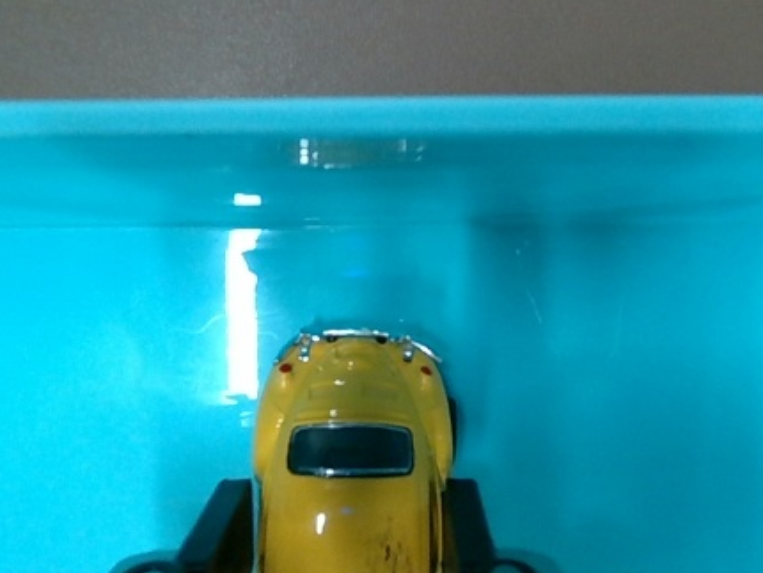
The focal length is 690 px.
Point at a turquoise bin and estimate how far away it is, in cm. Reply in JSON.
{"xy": [682, 300], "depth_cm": 17.4}
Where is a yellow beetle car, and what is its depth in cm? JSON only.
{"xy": [352, 424], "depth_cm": 14.2}
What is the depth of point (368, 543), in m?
0.136
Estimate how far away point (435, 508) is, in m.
0.144
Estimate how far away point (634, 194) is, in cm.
13.0
